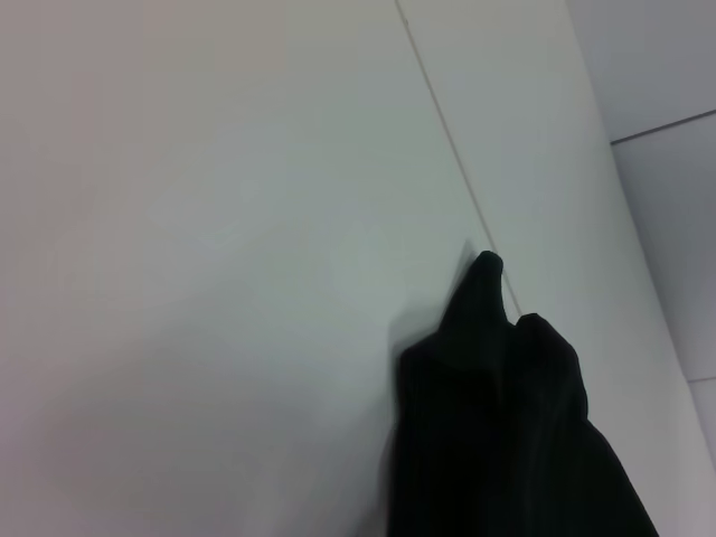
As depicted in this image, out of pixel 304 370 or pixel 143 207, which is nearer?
pixel 143 207

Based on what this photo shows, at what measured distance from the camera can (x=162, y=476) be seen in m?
0.14

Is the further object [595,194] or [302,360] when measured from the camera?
[595,194]

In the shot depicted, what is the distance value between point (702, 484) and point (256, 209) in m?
0.88

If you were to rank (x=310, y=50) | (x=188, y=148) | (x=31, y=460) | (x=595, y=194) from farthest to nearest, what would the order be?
(x=595, y=194)
(x=310, y=50)
(x=188, y=148)
(x=31, y=460)

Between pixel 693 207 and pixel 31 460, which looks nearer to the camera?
pixel 31 460

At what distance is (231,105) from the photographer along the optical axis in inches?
7.37

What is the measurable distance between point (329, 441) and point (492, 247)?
0.653 ft

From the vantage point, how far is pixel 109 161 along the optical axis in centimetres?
14.4

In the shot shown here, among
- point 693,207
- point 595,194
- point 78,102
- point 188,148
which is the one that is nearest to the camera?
point 78,102

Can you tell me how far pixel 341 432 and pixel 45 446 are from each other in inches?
3.78

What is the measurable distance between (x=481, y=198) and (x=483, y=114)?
0.07 m

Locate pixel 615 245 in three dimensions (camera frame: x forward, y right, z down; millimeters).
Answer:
(726, 281, -29)

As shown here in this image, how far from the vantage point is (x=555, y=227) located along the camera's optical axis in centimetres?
50.2

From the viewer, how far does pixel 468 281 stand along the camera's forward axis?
307 millimetres

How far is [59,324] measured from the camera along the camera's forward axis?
125 mm

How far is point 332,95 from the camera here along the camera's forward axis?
0.24 m

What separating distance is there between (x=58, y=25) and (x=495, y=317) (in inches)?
8.36

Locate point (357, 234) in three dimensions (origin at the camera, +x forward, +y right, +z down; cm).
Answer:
(23.4, 0.3, -1.3)

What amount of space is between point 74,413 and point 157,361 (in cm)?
2.3

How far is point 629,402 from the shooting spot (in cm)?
58.5

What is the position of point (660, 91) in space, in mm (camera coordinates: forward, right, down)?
(835, 377, -221)

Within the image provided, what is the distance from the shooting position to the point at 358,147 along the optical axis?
25.1cm
